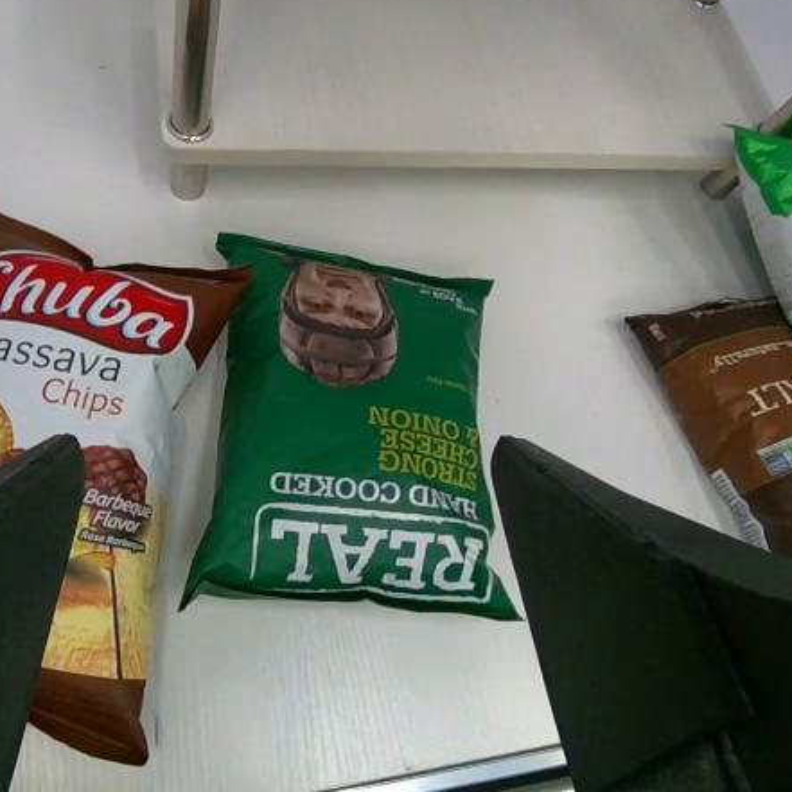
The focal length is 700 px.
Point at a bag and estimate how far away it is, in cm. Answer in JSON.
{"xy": [349, 487], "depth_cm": 37.6}
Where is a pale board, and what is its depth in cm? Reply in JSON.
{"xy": [358, 60], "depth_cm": 51.1}
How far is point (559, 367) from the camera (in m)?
0.51
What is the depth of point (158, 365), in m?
0.38
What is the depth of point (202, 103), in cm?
43.3
